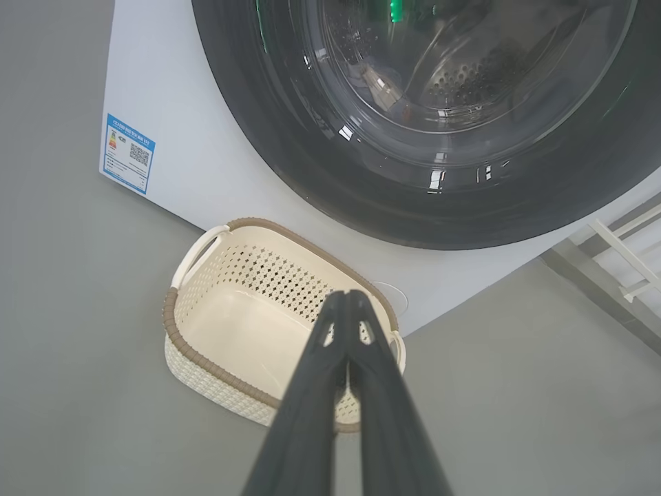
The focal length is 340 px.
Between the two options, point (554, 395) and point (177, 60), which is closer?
point (177, 60)

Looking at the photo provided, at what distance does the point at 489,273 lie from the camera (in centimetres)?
47.2

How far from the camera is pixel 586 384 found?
2.943 feet

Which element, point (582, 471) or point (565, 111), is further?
point (582, 471)

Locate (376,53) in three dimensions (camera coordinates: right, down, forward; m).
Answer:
(0.047, -0.200, 0.333)

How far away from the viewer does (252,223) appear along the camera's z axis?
45.4 centimetres

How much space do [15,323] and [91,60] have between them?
0.516 m

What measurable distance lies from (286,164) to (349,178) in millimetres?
73

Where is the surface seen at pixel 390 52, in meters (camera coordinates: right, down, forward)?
(0.061, -0.200, 0.329)

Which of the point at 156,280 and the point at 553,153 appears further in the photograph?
the point at 156,280

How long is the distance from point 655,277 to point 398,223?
5.039 ft

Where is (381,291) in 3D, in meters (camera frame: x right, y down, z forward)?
(0.086, 0.074, 0.551)

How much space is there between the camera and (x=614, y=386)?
969 millimetres

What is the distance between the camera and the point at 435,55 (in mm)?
319

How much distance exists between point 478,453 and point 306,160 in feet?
1.921

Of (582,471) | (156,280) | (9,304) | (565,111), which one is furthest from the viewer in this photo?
(582,471)

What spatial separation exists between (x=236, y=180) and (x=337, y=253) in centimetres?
17.8

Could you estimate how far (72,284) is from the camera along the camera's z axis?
43.0cm

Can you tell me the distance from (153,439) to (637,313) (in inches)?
68.34

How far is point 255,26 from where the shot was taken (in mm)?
301

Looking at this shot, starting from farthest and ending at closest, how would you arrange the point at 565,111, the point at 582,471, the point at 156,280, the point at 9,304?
the point at 582,471
the point at 156,280
the point at 9,304
the point at 565,111

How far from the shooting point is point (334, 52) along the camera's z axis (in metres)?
0.339

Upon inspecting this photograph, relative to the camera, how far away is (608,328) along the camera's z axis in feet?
3.922
